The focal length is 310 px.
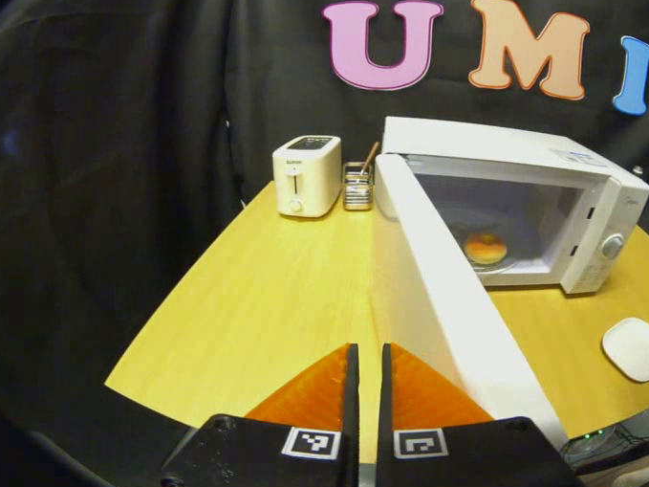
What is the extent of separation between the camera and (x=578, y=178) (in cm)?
29.8

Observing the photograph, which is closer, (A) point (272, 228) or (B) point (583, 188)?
(B) point (583, 188)

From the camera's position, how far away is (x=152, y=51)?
52.0 centimetres

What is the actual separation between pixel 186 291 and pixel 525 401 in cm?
51.2

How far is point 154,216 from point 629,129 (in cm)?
136.8

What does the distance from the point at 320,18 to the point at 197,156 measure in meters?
0.586

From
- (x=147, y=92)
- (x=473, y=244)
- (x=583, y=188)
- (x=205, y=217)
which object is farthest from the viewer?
(x=205, y=217)

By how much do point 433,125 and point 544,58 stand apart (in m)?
0.485

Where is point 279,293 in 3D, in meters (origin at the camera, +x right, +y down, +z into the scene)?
(-0.075, 0.092, 0.491)

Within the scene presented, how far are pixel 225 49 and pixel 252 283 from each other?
0.817 meters

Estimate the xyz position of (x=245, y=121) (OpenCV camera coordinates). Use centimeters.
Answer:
(-26.4, -42.1, 87.0)

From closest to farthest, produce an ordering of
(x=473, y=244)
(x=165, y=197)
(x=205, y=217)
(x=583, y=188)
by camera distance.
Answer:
(x=583, y=188) < (x=473, y=244) < (x=165, y=197) < (x=205, y=217)

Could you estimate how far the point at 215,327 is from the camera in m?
0.426

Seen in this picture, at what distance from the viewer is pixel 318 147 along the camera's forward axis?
26.03 inches

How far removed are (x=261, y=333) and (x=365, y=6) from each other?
908 mm

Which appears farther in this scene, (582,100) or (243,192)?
(243,192)

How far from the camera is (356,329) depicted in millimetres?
415

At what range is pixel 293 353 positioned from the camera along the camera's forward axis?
1.272 ft

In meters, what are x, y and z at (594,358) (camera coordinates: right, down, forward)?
(0.377, 0.211, 0.285)

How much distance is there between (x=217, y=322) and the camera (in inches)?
17.10

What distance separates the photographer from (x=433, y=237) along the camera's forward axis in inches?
8.11

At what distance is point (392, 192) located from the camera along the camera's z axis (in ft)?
0.889

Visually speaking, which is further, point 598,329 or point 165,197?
point 165,197
